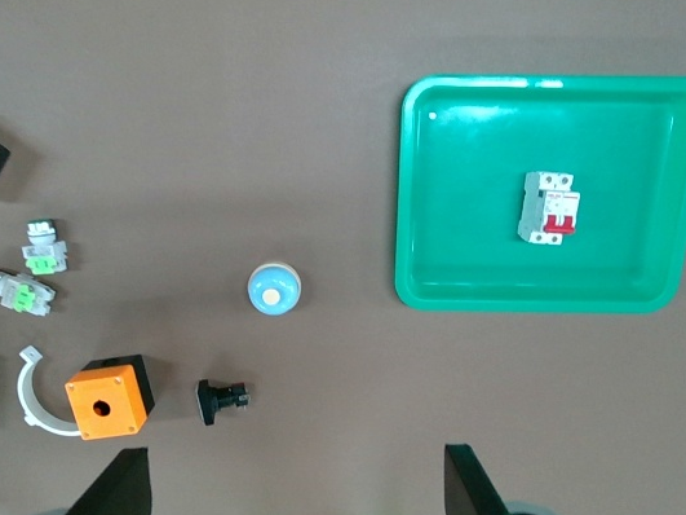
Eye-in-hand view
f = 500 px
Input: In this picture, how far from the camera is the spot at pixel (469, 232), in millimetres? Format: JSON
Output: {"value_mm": 605}
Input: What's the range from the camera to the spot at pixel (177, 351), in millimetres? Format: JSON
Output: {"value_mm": 640}
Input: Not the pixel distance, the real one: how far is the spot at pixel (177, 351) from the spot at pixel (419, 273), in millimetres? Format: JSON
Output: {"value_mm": 325}
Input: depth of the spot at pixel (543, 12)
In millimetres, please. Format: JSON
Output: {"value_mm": 549}
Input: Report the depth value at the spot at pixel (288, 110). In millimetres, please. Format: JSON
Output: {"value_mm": 571}
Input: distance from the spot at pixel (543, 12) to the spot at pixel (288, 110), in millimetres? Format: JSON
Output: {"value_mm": 295}
